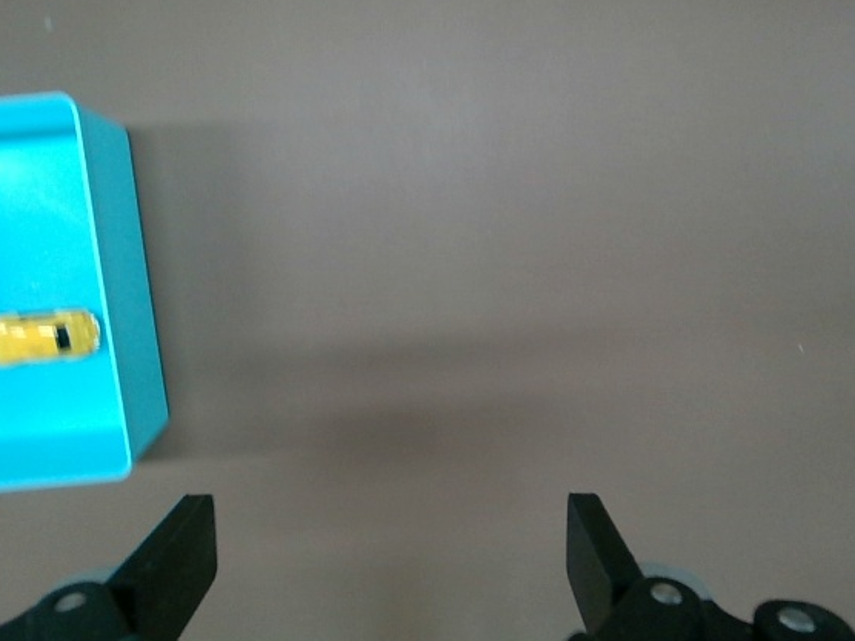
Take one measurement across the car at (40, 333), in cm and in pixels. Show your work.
Actual size: about 4.4 cm
Opposite edges: (38, 313), (44, 359)
Size in pixels = sqrt((44 - 38)^2 + (359 - 313)^2) = 46 px
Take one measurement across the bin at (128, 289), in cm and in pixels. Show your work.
Actual size: about 33.1 cm
Opposite edges: (19, 97), (55, 486)
Size in pixels = sqrt((55 - 19)^2 + (486 - 97)^2) = 391 px
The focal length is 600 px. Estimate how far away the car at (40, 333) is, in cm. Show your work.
Depth = focal length * actual size / size in pixels = 600 * 4.4 / 46 = 57.4 cm
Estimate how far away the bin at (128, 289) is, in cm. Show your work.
Depth = focal length * actual size / size in pixels = 600 * 33.1 / 391 = 50.8 cm
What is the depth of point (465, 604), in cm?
64.8
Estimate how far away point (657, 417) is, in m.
0.623
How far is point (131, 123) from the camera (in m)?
0.571
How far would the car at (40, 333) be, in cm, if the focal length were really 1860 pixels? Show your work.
Depth = focal length * actual size / size in pixels = 1860 * 4.4 / 46 = 177.9 cm
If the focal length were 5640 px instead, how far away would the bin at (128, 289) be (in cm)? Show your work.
Depth = focal length * actual size / size in pixels = 5640 * 33.1 / 391 = 477.5 cm
